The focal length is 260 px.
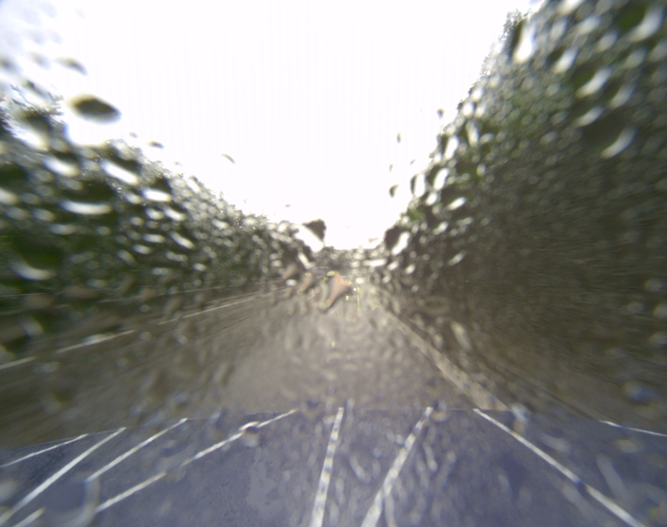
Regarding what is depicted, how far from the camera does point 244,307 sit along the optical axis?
13942 millimetres

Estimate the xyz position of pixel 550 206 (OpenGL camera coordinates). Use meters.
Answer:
(3.90, 1.02, -4.65)

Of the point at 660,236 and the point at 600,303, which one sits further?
the point at 600,303

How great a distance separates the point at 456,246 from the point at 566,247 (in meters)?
4.39

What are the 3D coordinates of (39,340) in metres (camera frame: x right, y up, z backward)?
(-7.60, -2.01, -6.94)

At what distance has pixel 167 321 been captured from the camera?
33.6ft

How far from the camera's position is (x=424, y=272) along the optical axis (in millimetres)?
11199

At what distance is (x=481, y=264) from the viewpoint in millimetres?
6537

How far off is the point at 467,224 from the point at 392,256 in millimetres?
14334

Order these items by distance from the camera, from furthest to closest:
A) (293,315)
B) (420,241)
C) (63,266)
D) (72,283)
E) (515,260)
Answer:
(63,266)
(72,283)
(420,241)
(293,315)
(515,260)

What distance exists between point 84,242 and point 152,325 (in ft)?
33.6

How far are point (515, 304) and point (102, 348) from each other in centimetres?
944

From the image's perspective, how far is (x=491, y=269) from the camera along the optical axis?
6062 millimetres

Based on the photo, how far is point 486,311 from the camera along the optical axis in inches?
227

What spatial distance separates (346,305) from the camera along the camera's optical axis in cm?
1613

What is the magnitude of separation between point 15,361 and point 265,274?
39.3m

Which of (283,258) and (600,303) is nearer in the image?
(600,303)

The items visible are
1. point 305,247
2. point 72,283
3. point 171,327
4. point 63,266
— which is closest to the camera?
point 171,327

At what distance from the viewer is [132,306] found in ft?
32.7

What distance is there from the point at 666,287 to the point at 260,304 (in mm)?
14656

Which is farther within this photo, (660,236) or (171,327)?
(171,327)

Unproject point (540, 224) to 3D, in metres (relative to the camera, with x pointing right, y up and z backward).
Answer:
(3.88, 0.73, -4.82)

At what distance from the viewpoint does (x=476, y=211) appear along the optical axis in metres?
7.70
